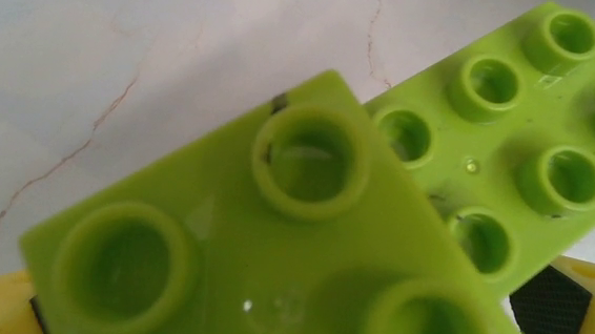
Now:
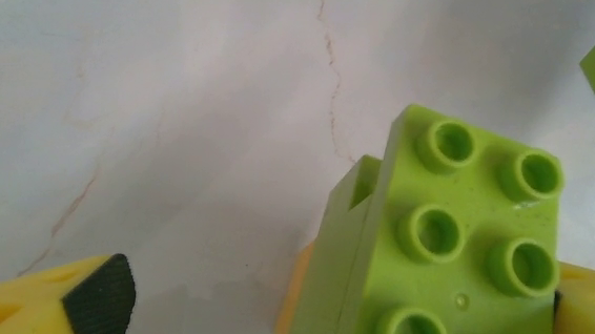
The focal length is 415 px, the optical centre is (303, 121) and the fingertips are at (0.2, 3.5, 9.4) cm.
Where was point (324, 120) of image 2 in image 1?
[361, 43]
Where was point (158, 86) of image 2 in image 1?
[200, 2]
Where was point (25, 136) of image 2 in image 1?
[74, 40]
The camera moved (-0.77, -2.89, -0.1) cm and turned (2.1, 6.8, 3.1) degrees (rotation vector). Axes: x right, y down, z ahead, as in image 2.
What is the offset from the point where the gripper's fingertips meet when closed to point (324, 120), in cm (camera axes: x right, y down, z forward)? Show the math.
Same point in image 1: (361, 43)
Lens distortion: small
With the camera's turn undone = (361, 43) rotated by (-2.1, -6.8, -3.1) degrees = (307, 58)
Parallax in y = 58 - 120 = -62 px
Pixels from centre = 58 - 121 = -63 px
Depth = (focal length · move down - pixels from centre · move ahead) / parallax = (415 · (-2.89) - (-63) · (-0.1)) / (-62) = (-1199.35 - 6.3) / (-62) = -1205.65 / (-62) = 19.4 cm
Right of the camera = (x - centre x) · depth / focal length = (324 - 303) · 19.4 / 415 = 1.0 cm
Down from the camera = (y - centre y) · depth / focal length = (120 - 121) · 19.4 / 415 = 0.0 cm
Offset = (right, down, depth) - fingertips = (1.0, 0.0, 19.4) - (0.2, 3.5, 9.4) = (0.8, -3.5, 10.0) cm
Between the fingers? no
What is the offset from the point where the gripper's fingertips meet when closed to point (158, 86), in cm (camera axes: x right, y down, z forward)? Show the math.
Same point in image 1: (200, 2)
Lens distortion: small
With the camera's turn undone = (200, 2) rotated by (-2.1, -6.8, -3.1) degrees = (141, 21)
Parallax in y = 21 - 86 = -65 px
Pixels from centre = 21 - 121 = -100 px
Depth = (focal length · move down - pixels from centre · move ahead) / parallax = (415 · (-2.89) - (-100) · (-0.1)) / (-65) = (-1199.35 - 10) / (-65) = -1209.35 / (-65) = 18.6 cm
Right of the camera = (x - centre x) · depth / focal length = (158 - 303) · 18.6 / 415 = -6.5 cm
Down from the camera = (y - centre y) · depth / focal length = (86 - 121) · 18.6 / 415 = -1.6 cm
Offset = (right, down, depth) - fingertips = (-6.5, -1.6, 18.6) - (0.2, 3.5, 9.4) = (-6.7, -5.1, 9.2) cm
Between the fingers? no
